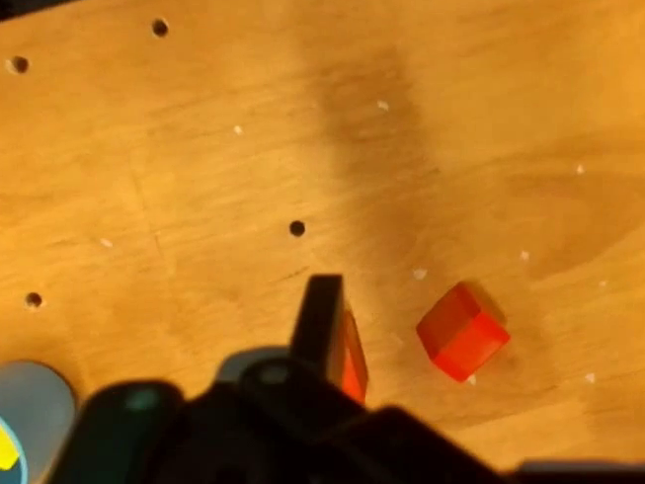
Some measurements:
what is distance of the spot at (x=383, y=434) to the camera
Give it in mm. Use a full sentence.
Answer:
The spot at (x=383, y=434) has a depth from the camera of 92 mm.
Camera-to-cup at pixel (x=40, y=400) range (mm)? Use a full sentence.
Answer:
The cup at pixel (x=40, y=400) lies at roughly 425 mm from the camera.
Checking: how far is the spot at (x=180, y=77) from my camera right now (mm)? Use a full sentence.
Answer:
Seen from the camera, the spot at (x=180, y=77) lies at a depth of 430 mm.
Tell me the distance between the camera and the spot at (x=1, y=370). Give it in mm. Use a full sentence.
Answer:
The camera is separated from the spot at (x=1, y=370) by 445 mm.
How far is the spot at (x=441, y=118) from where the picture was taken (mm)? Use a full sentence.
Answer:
The spot at (x=441, y=118) appears at a camera distance of 417 mm.
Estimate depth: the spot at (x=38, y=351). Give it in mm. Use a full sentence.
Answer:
The spot at (x=38, y=351) has a depth from the camera of 463 mm.
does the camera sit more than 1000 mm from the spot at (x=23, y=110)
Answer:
nope
